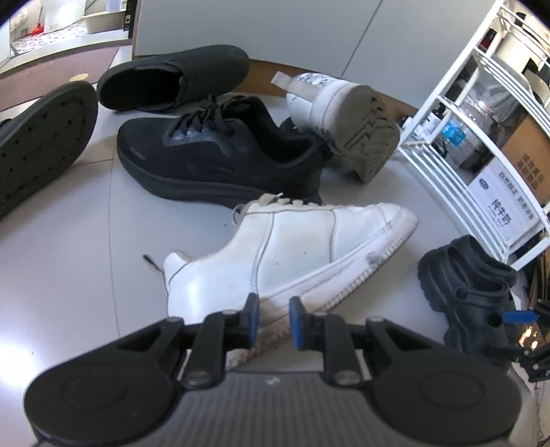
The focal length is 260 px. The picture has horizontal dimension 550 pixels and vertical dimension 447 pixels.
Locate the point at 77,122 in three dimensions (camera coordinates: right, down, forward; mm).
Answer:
(-253, -154, 228)

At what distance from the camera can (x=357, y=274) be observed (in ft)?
0.60

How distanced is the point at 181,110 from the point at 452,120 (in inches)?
33.39

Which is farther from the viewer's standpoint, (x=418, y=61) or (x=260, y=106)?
(x=418, y=61)

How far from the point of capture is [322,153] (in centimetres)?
27.1

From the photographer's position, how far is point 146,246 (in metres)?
0.25

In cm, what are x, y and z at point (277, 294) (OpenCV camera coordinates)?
(0.2, 3.2, 14.8)

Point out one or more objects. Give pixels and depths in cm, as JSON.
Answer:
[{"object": "black shoes", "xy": [213, 155], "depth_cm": 25.6}]

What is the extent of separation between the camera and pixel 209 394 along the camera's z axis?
52 mm

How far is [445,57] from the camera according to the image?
49.9 cm

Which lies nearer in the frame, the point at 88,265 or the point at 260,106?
the point at 88,265

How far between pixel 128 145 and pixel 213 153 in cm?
12.1

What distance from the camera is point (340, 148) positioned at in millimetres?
263

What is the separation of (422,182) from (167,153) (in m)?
0.59

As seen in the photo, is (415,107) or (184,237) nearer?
(184,237)

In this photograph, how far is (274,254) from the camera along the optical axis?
0.536 ft

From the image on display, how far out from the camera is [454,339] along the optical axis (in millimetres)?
288

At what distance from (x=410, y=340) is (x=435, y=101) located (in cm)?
57.2
